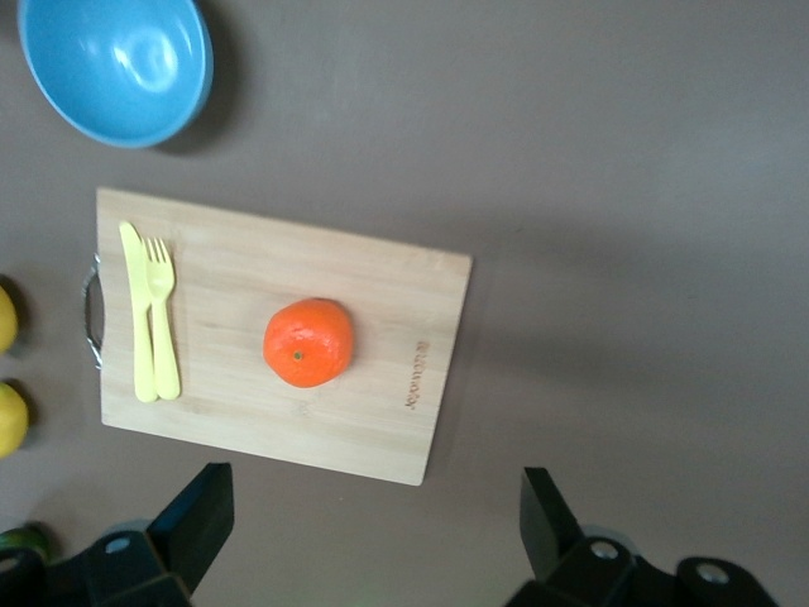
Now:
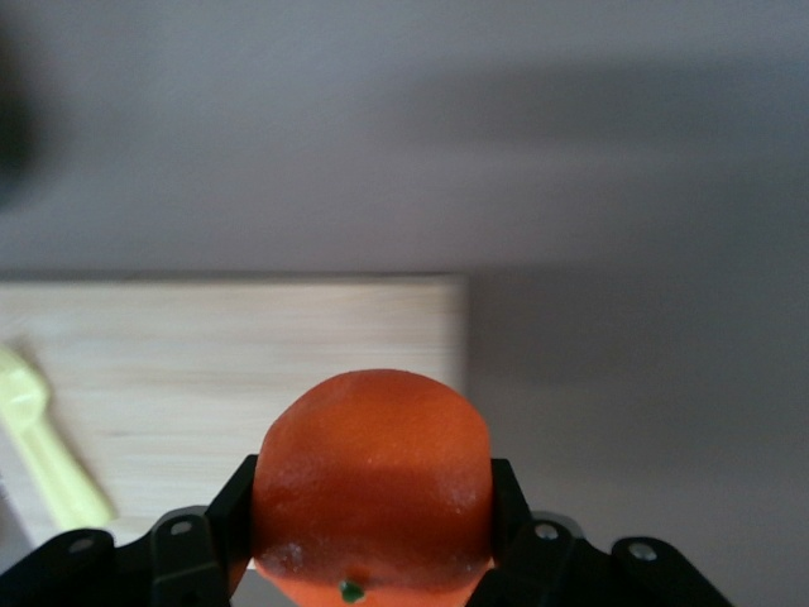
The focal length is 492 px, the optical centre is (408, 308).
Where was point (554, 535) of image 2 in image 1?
on the gripper
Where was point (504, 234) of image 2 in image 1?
[502, 235]
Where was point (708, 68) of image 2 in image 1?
[623, 167]
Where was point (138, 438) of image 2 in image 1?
[225, 330]
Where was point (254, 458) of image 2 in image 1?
on the gripper
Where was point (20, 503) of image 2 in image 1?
[109, 372]
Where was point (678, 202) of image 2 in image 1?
[601, 236]
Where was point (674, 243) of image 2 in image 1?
[596, 260]
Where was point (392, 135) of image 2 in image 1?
[451, 165]
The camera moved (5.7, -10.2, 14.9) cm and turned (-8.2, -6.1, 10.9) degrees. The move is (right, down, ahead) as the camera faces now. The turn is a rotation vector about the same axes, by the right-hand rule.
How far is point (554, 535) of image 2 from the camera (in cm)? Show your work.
Match in image 1: it moves with the camera, so can't triangulate
Estimated depth ≈ 10.9 cm
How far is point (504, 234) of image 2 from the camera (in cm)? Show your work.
Match in image 1: (502, 235)
Lens distortion: small
With the camera's turn undone = (502, 235) rotated by (8.2, 6.1, -10.9) degrees = (538, 136)
Parallax in y = 136 - 234 = -98 px
Pixels from centre = 136 - 308 = -172 px
Depth = (focal length * move down - pixels from centre * move ahead) / parallax = (492 * (-10.2) - (-172) * 14.9) / (-98) = (-5018.4 - (-2562.8)) / (-98) = -2455.6 / (-98) = 25.1 cm
